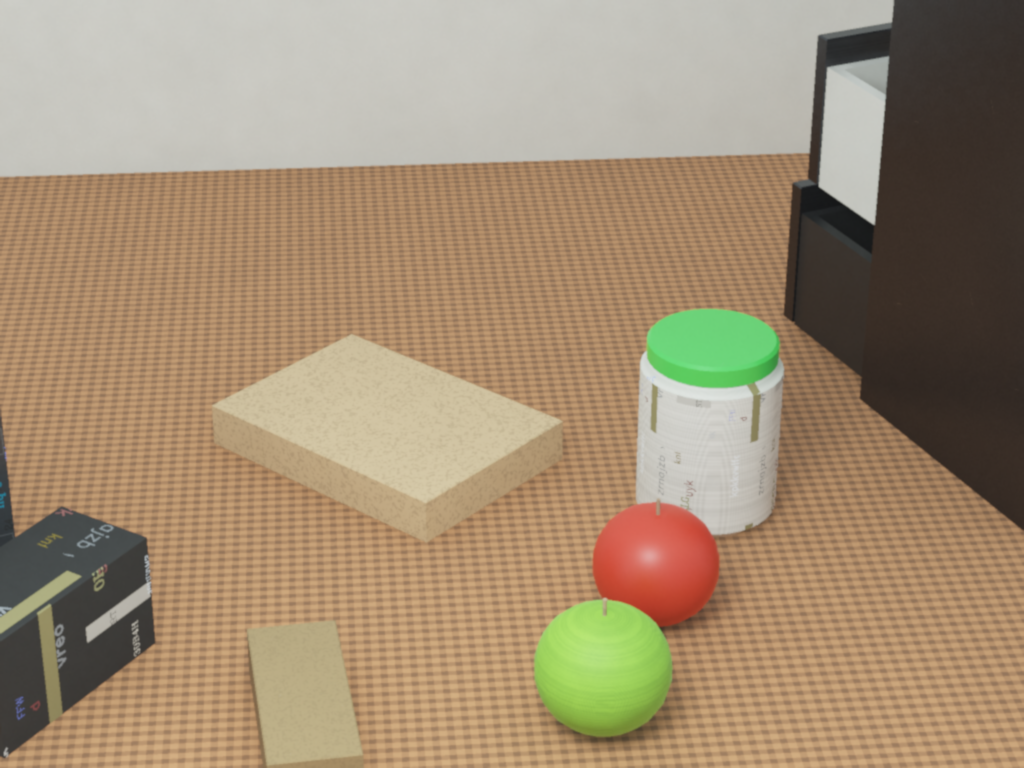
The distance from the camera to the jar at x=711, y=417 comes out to 1.44 m.
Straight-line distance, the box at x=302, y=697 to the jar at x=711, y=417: 0.32 m.
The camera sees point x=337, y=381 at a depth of 1.61 m.
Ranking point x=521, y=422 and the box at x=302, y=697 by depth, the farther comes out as point x=521, y=422.
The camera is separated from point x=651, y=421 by 1.47 m.
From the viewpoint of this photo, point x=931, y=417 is 1.57 m away.
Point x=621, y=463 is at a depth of 1.57 m.
